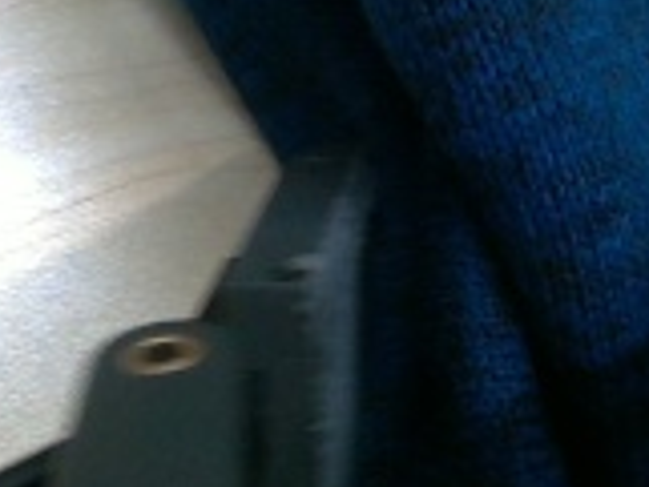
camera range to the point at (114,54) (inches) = 4.5
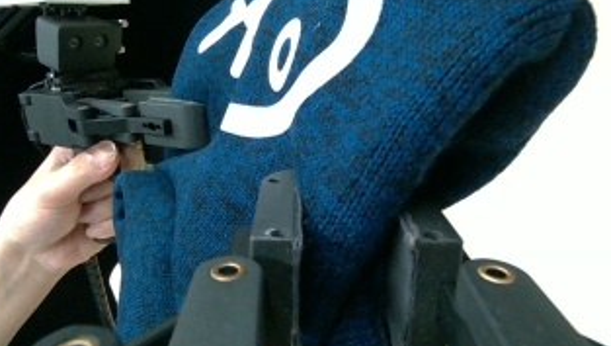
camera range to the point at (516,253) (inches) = 10.9
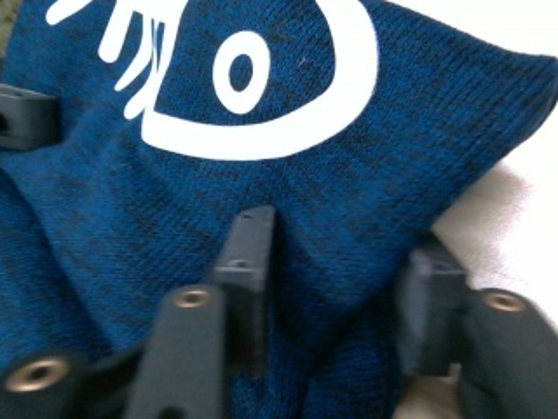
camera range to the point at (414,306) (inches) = 2.8
